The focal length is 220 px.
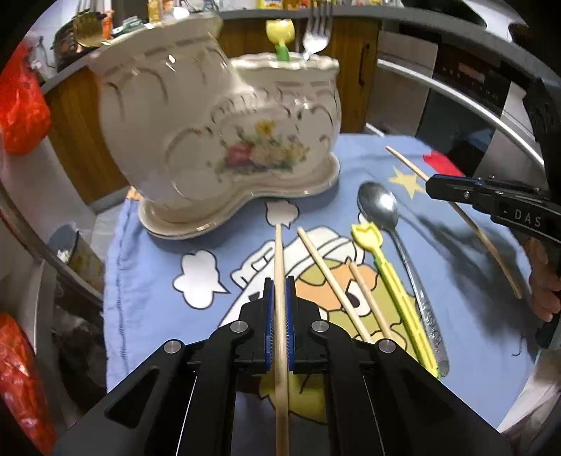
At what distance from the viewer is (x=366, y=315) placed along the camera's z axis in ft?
0.420

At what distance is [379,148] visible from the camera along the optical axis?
9.85 inches

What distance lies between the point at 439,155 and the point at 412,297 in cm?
26.9

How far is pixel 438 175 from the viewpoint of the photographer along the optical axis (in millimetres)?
139

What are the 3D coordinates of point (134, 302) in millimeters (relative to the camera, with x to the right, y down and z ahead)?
(-107, 51, 125)

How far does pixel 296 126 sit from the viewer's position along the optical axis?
0.404 ft

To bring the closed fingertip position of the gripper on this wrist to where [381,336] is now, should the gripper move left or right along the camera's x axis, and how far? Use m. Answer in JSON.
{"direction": "right", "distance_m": 0.065}

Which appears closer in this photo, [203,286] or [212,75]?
[212,75]

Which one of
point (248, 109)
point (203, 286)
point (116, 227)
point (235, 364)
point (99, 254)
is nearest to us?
point (235, 364)

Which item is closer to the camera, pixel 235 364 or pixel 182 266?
pixel 235 364

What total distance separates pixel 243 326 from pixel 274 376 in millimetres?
56

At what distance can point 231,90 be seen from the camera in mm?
102

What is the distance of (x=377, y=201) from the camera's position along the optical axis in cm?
18.0

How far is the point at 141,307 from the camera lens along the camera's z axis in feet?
0.407

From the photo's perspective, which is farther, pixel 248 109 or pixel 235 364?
pixel 248 109

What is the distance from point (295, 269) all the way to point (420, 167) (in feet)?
0.736

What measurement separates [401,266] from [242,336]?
0.442 feet

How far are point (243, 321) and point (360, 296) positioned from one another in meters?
0.089

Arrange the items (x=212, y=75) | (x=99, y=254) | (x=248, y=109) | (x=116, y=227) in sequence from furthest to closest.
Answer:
(x=99, y=254)
(x=116, y=227)
(x=248, y=109)
(x=212, y=75)

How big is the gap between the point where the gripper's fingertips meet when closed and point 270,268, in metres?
0.024

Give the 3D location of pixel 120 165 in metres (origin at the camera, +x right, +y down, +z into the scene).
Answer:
(-0.099, -0.041, 0.102)

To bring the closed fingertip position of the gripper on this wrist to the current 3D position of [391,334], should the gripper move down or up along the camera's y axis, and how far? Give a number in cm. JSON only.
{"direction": "down", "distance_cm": 3.3}

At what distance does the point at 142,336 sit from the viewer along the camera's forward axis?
111mm

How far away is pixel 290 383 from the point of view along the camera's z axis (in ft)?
0.335

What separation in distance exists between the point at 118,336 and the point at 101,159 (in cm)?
101.0

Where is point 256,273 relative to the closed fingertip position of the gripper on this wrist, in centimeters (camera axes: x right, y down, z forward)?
(-1.7, -0.6, 1.8)

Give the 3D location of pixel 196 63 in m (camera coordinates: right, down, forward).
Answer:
(-0.042, -0.083, 0.076)
